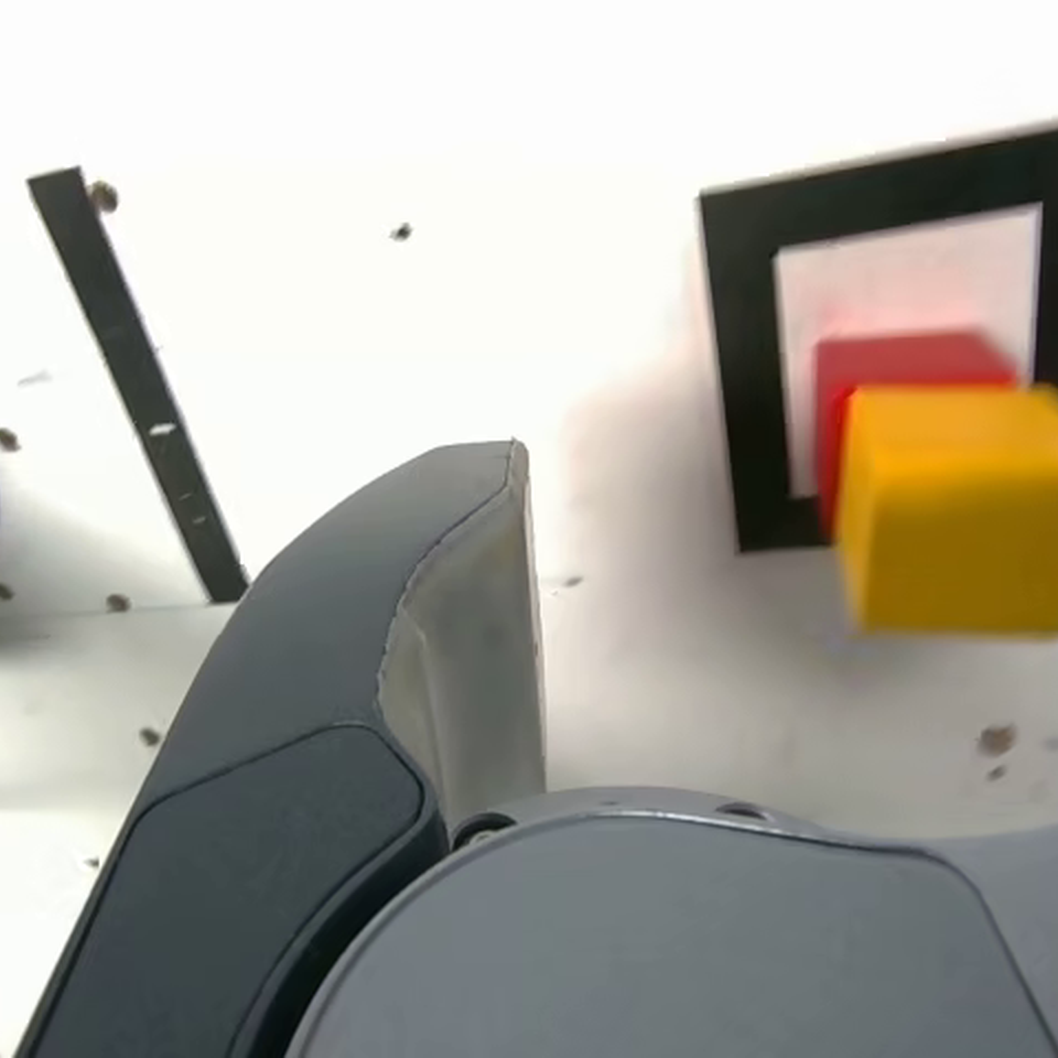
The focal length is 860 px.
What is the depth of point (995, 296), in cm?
21.6
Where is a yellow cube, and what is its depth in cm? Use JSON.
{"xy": [975, 486], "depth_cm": 15.8}
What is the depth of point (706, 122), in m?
0.211
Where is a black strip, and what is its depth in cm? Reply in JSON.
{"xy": [60, 192], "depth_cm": 25.3}
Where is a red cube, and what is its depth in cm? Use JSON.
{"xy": [955, 358], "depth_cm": 20.3}
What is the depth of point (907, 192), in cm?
20.9
